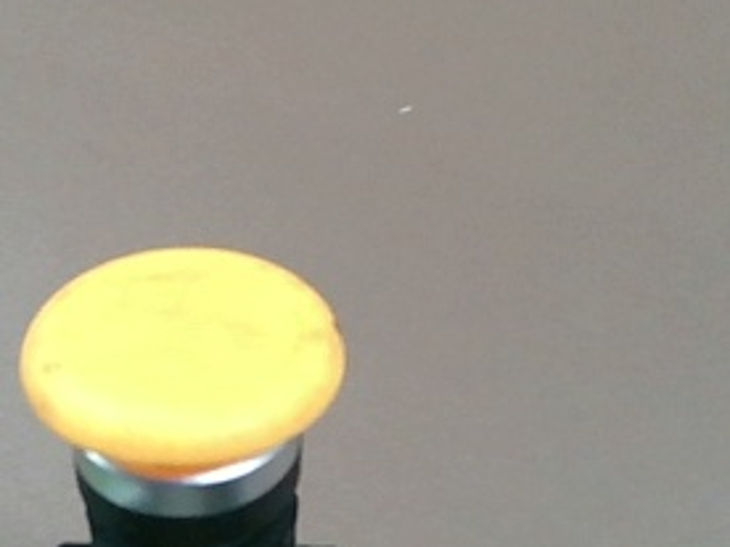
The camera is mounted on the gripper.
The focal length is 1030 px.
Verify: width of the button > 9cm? no
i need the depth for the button 11.3cm
